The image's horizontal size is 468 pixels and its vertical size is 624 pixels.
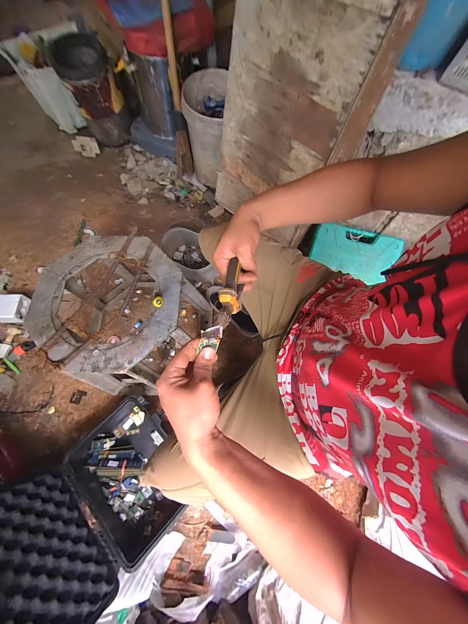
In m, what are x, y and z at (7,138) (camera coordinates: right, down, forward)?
(-1.373, -1.052, 1.344)

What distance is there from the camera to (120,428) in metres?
0.804

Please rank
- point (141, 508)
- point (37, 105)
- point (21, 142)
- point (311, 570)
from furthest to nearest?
point (37, 105), point (21, 142), point (141, 508), point (311, 570)

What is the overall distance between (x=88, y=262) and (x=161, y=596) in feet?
3.229

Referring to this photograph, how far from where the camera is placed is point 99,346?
1.831 ft

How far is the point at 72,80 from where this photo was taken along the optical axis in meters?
1.023

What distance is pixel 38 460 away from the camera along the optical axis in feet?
2.545

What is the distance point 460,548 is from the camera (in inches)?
5.20

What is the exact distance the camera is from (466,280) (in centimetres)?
17.0

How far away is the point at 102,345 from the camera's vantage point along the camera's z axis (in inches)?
22.13

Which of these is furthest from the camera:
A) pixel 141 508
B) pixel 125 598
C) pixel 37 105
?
pixel 37 105

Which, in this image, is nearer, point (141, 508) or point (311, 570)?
point (311, 570)

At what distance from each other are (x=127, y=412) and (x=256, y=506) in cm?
74.3

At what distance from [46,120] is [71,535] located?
209.2 centimetres

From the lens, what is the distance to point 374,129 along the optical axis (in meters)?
0.684

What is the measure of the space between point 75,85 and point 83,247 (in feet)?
3.302

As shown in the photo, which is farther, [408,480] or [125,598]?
[125,598]

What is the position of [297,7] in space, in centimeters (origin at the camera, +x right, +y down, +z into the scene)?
(16.0, -76.8, 55.9)

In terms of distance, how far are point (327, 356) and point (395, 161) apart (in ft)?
0.930

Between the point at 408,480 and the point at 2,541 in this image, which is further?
the point at 2,541

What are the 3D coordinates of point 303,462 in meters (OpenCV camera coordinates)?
(0.124, 0.269, 0.395)

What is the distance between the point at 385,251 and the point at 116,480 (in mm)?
1262

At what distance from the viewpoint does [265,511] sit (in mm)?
230
